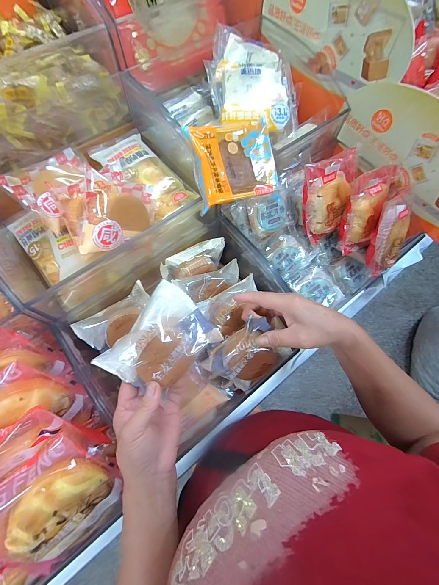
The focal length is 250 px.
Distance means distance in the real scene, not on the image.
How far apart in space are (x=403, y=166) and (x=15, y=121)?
615 millimetres

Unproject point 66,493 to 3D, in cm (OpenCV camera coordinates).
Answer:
(-15.9, 21.0, 26.3)

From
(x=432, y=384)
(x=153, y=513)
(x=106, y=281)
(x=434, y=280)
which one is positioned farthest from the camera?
(x=434, y=280)

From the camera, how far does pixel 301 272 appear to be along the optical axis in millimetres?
416

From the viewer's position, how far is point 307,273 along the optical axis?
41.2 cm

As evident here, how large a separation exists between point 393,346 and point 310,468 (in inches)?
53.02

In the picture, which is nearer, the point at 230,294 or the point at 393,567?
the point at 393,567

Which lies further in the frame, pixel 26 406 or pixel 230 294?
pixel 230 294

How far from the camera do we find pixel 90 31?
1.425 ft

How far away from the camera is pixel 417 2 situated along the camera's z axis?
44.0 centimetres

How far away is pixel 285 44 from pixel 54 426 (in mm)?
701

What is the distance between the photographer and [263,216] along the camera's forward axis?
15.93 inches

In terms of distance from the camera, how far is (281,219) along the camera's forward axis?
1.368 ft

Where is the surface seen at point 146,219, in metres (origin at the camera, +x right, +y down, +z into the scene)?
(-0.100, -0.101, 0.348)

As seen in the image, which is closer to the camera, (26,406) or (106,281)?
(26,406)

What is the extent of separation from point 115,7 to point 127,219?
1.182 feet

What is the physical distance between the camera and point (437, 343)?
107.0cm

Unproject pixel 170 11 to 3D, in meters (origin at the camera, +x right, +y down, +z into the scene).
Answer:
(-0.084, -0.485, 0.435)

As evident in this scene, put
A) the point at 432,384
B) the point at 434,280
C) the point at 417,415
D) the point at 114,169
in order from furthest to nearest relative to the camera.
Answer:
the point at 434,280, the point at 432,384, the point at 114,169, the point at 417,415

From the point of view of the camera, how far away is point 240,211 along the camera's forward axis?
0.407m

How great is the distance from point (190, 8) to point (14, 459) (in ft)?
2.367

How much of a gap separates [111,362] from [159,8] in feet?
1.885

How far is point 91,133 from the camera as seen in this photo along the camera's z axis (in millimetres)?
444
